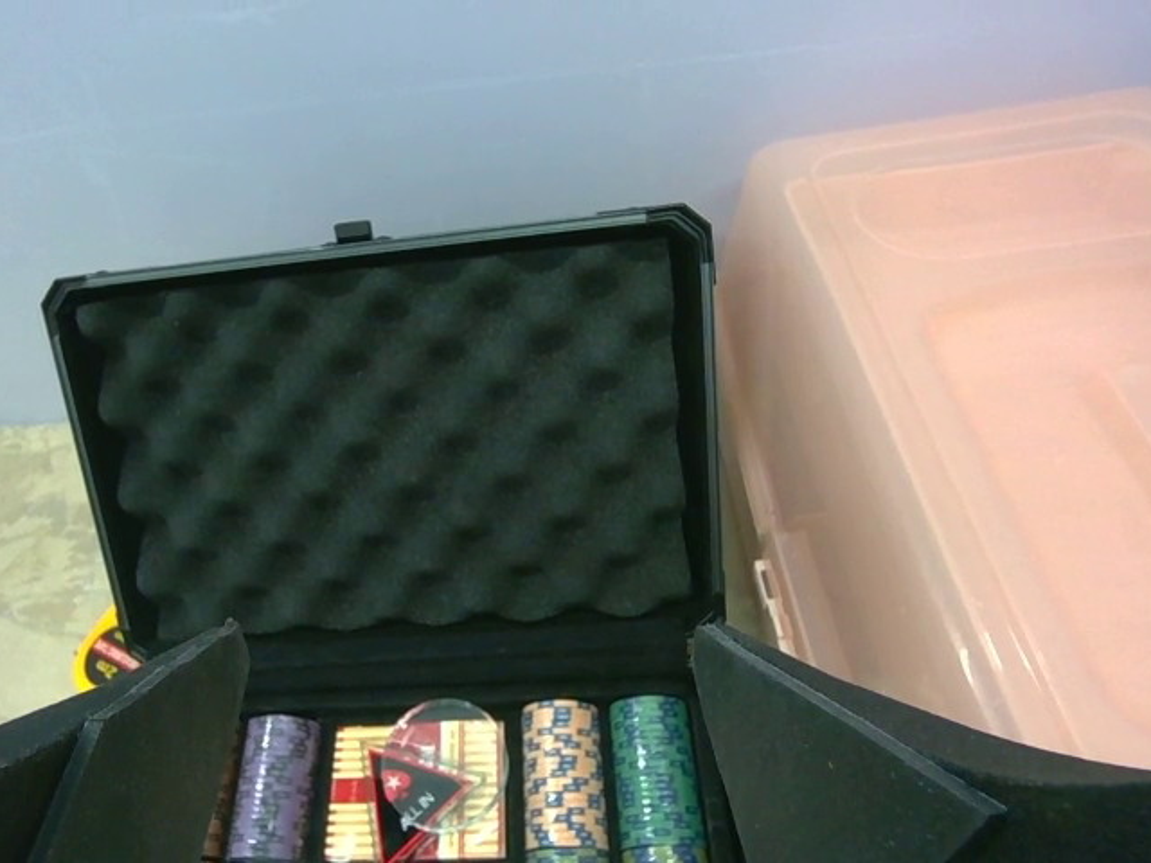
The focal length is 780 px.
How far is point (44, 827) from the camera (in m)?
0.074
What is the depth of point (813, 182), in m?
0.357
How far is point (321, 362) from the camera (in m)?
0.389
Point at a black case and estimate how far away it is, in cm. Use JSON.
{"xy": [396, 421], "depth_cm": 39.4}
